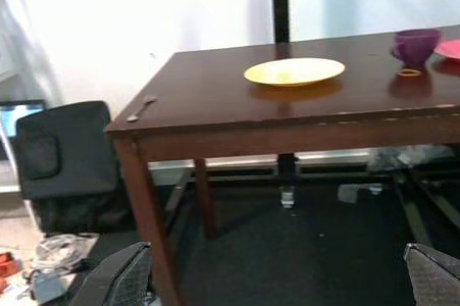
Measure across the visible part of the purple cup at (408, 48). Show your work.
Physical size ≈ 7.7 cm
Edges: (392, 48), (433, 48)
Size in the image = 433 − 392 = 41 px
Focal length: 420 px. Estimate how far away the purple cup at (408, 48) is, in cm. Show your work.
Depth = focal length × physical size / size in the image = 420 × 7.7 / 41 = 78.9 cm
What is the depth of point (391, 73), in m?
0.77
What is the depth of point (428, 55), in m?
0.79
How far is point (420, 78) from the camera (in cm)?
73.1
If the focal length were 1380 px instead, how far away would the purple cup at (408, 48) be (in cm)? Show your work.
Depth = focal length × physical size / size in the image = 1380 × 7.7 / 41 = 259.2 cm
